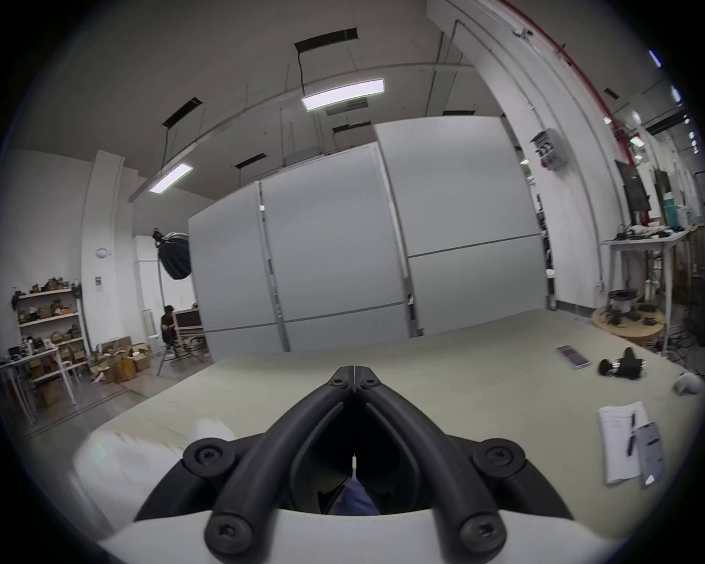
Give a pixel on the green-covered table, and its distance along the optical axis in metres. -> <479, 382>, 0.52 metres
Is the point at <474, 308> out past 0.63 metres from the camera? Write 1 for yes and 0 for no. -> 1
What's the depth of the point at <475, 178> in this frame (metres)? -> 1.32 metres
